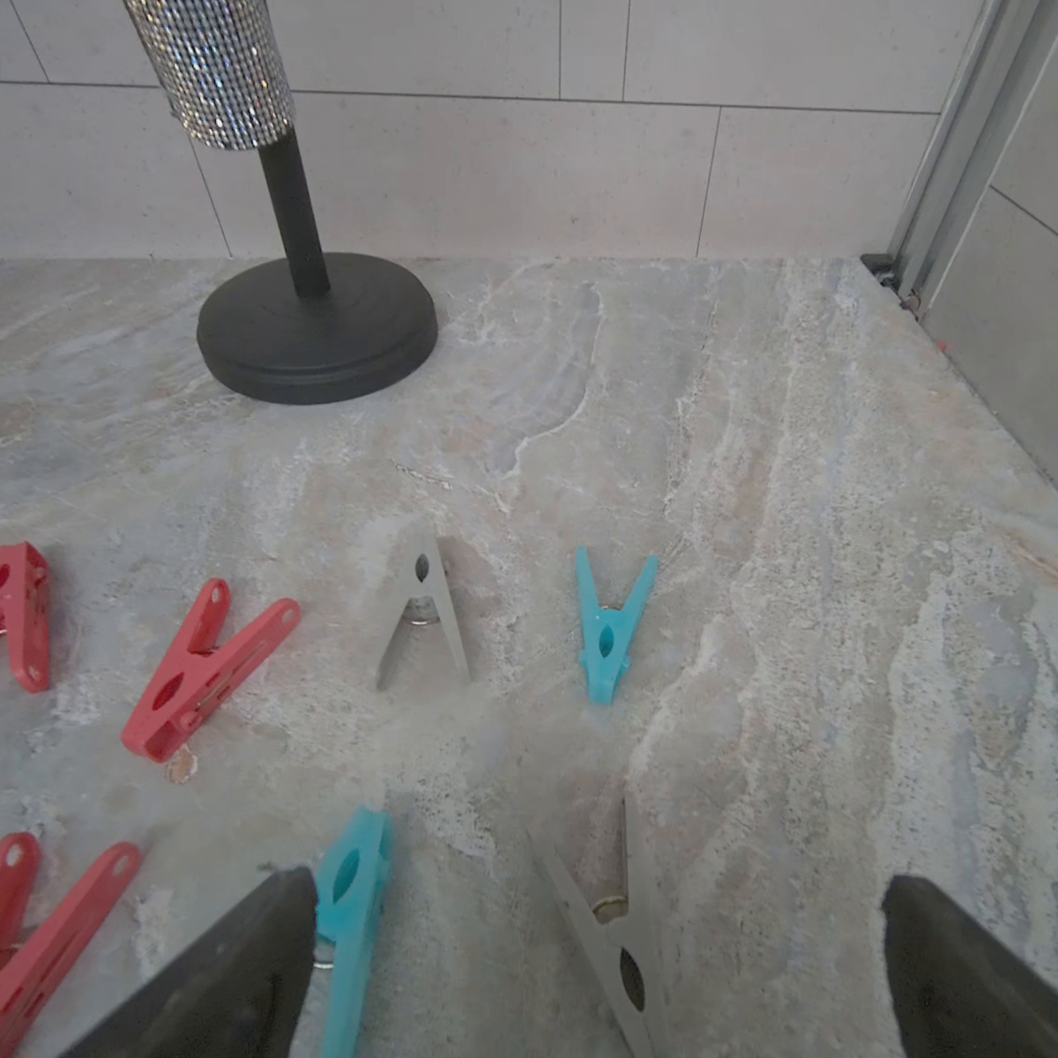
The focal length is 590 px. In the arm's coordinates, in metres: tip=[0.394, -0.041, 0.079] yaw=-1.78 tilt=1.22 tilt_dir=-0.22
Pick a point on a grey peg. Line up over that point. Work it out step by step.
Grey peg: at (618, 927)
Going straight down, the gripper lands at: (589, 978)
Offset right in the image ≈ 0.007 m
Offset up in the image ≈ 0.010 m
Image right, in the arm's axes = (cos(yaw), sin(yaw)) = (cos(-1.78), sin(-1.78)) = (-0.208, -0.978)
Image up, in the arm's axes = (-sin(yaw), cos(yaw)) = (0.978, -0.208)
Move = offset right × image right + offset up × image up = 0.007 × (-0.208, -0.978) + 0.010 × (0.978, -0.208) = (0.008, -0.009) m
Goal = tip + move = (0.394, -0.041) + (0.008, -0.009) = (0.402, -0.050) m
Distance to move = √(0.008² + (-0.009)²) = 0.012 m
Lined up before moving (within 0.02 m)? 0.012 < 0.02, so yes
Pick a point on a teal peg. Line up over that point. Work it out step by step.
Teal peg: at (350, 904)
Going straight down, the gripper lands at: (589, 978)
Offset right in the image ≈ -0.057 m
Offset up in the image ≈ 0.012 m
Image right, in the arm's axes = (cos(yaw), sin(yaw)) = (cos(-1.78), sin(-1.78)) = (-0.208, -0.978)
Image up, in the arm's axes = (-sin(yaw), cos(yaw)) = (0.978, -0.208)
Move = offset right × image right + offset up × image up = -0.057 × (-0.208, -0.978) + 0.012 × (0.978, -0.208) = (0.024, 0.053) m
Goal = tip + move = (0.394, -0.041) + (0.024, 0.053) = (0.418, 0.012) m
Distance to move = √(0.024² + 0.053²) = 0.058 m
Lined up before moving (within 0.02 m)? 0.058 ≥ 0.02, so no
